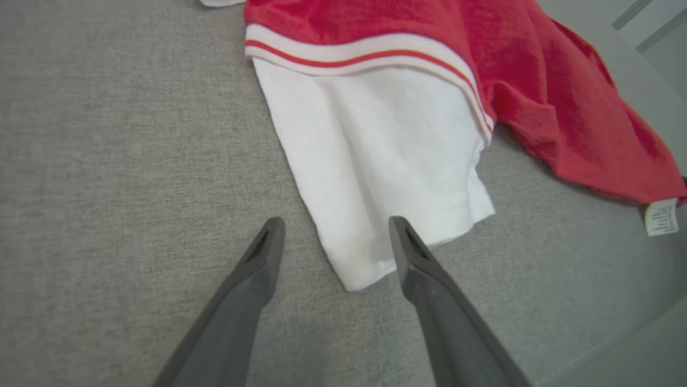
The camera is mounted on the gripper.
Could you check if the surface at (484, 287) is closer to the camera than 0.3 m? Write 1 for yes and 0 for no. 1
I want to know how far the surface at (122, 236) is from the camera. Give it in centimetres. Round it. 10 cm.
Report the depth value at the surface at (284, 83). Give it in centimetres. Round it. 14 cm or so.
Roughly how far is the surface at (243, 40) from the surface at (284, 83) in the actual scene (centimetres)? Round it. Looks like 4 cm.
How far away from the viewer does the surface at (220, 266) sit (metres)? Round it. That's 0.10 m.
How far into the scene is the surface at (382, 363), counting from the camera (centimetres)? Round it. About 11 cm.
